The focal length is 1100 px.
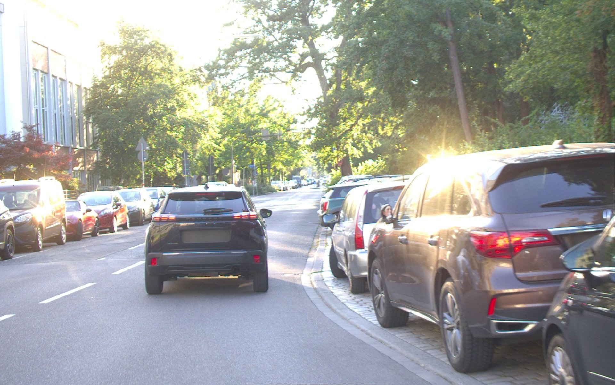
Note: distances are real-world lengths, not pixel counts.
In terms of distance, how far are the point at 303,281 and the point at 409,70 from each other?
44.7 ft

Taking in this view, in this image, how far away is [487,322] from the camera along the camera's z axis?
7.76 m

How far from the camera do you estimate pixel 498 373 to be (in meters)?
8.43

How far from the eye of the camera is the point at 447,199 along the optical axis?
911 centimetres

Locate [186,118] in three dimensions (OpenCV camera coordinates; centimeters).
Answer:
(-809, -474, 7473)

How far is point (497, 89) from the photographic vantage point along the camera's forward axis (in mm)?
35681

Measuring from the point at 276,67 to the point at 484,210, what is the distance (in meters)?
70.0

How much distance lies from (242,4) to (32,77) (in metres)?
19.2

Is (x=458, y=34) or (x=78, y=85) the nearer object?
(x=458, y=34)

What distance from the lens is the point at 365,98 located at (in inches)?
2947

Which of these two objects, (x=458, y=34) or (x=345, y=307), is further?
(x=458, y=34)

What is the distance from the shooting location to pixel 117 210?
124 feet

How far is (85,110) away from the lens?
77167mm

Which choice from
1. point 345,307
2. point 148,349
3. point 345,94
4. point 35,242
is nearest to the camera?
point 148,349

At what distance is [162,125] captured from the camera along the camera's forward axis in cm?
7525

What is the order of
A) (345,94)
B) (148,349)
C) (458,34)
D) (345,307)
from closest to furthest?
(148,349) < (345,307) < (458,34) < (345,94)

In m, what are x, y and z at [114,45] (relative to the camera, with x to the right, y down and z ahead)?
(-13.42, -10.01, 77.25)

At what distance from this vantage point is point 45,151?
52.1 m

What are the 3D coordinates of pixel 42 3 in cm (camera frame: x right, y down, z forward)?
(-1612, -1126, 6734)

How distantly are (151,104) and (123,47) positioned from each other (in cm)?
637

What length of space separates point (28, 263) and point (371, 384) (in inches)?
663

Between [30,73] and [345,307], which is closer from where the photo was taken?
[345,307]

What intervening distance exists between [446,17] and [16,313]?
2023cm
